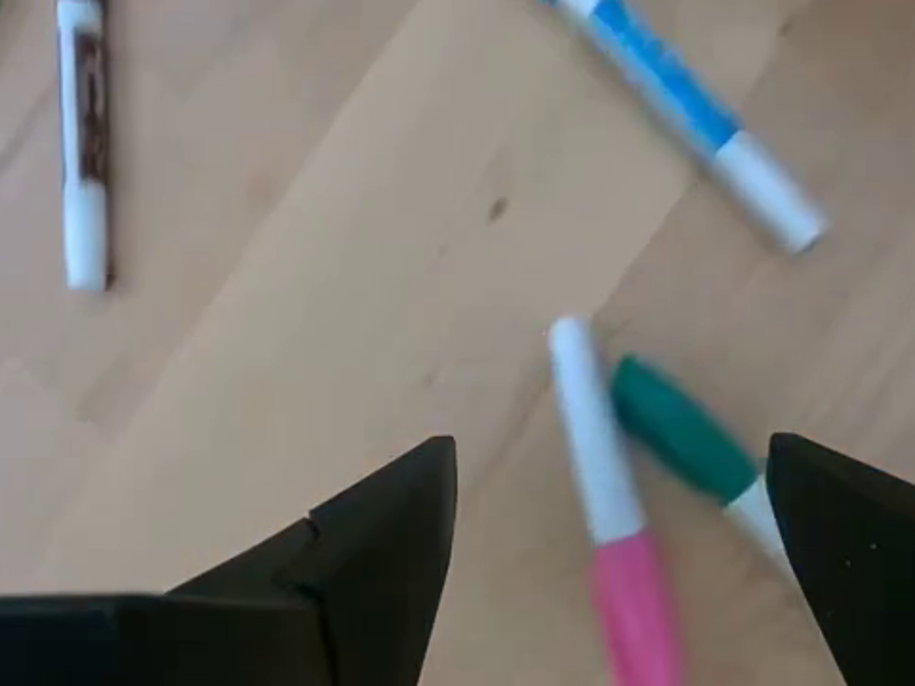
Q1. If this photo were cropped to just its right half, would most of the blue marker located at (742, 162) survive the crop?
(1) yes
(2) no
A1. 1

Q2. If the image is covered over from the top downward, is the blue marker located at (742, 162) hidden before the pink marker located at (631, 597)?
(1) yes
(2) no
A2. 1

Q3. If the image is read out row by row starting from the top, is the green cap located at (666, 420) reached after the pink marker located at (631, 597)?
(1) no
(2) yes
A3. 1

